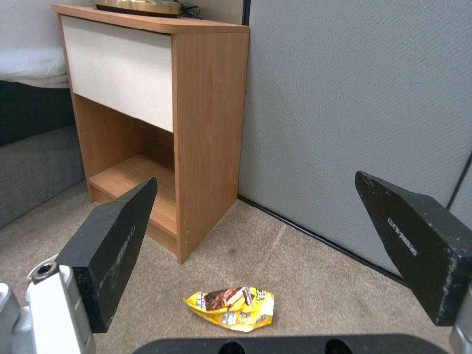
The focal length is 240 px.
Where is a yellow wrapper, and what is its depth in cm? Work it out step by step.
Location: (232, 307)
Opposite edges: (190, 309), (273, 309)
Size in the image = 273 - 190 = 83 px
Physical size ≈ 17.7 cm
Depth = focal length × physical size / size in the image = 240 × 17.7 / 83 = 51.2 cm
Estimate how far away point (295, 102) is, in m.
0.659
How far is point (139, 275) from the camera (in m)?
0.581
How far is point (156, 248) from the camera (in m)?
0.648
